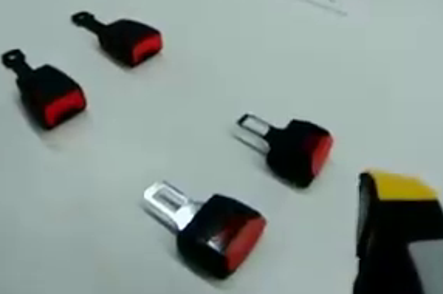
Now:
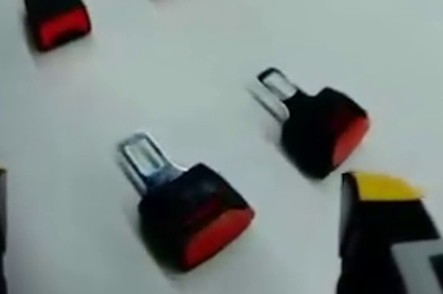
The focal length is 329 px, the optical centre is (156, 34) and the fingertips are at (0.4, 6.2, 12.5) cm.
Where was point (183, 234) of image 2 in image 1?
[219, 249]
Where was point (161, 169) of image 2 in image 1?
[185, 205]
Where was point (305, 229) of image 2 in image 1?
[306, 226]
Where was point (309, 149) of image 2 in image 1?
[291, 168]
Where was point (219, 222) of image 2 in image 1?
[243, 233]
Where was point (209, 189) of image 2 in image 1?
[230, 211]
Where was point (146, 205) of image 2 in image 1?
[185, 232]
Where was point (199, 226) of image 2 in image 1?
[229, 241]
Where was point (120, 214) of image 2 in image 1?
[157, 247]
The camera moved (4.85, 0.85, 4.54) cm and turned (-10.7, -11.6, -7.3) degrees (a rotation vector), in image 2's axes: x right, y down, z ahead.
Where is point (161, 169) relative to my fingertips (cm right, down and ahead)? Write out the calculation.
Same point in image 1: (185, 205)
Lens distortion: large, but it mostly cancels out here
With the camera's turn undone = (185, 205) rotated by (10.7, 11.6, 7.3) degrees = (232, 143)
Shift in x = 232 - 161 = 71 px
Pixels from centre = 232 - 156 = 76 px
Depth = (focal length * move right - pixels from centre * move ahead) / shift = (329 * 4.85 - 76 * 4.54) / 71 = (1595.65 - 345.04) / 71 = 1250.61 / 71 = 17.6 cm
Right of the camera: about 0.3 cm
Down from the camera: about 7.7 cm
Offset = (right, down, depth) - fingertips = (0.3, 7.7, 17.6) - (0.4, 6.2, 12.5) = (-0.1, 1.5, 5.1) cm
Would closing now pinch that exact spot? no
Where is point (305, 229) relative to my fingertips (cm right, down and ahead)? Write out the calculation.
Same point in image 1: (306, 226)
Lens distortion: large, but it mostly cancels out here
With the camera's turn undone = (306, 226) rotated by (10.7, 11.6, 7.3) degrees = (352, 188)
Shift in x = 352 - 305 = 47 px
Pixels from centre = 352 - 156 = 196 px
Depth = (focal length * move right - pixels from centre * move ahead) / shift = (329 * 4.85 - 196 * 4.54) / 47 = (1595.65 - 889.84) / 47 = 705.81 / 47 = 15.0 cm
Right of the camera: about 8.5 cm
Down from the camera: about 11.2 cm
Offset = (right, down, depth) - fingertips = (8.5, 11.2, 15.0) - (0.4, 6.2, 12.5) = (8.1, 5.0, 2.5) cm
Would closing now pinch that exact spot? no
